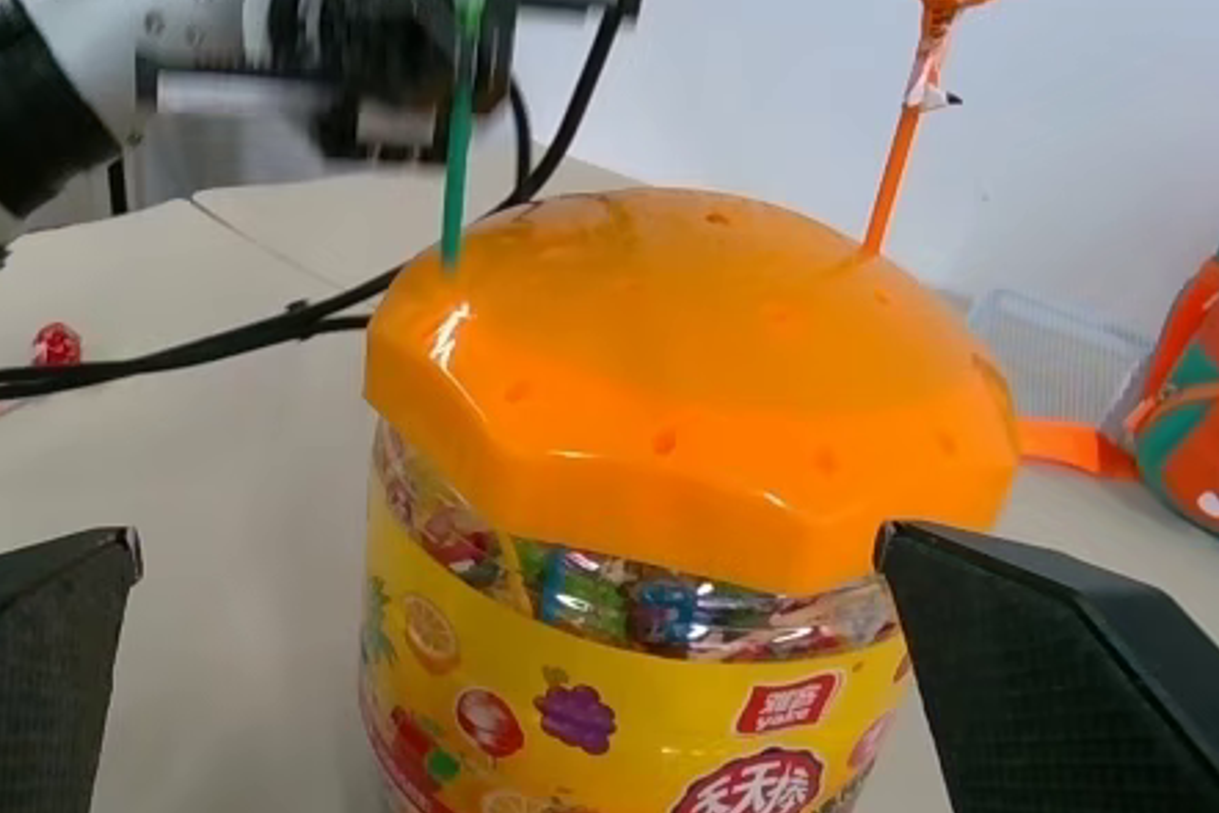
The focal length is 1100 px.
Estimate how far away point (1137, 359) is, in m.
0.65
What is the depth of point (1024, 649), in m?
0.08
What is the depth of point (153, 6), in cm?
30.3
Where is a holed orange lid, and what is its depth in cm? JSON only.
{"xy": [688, 384], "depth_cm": 20.0}
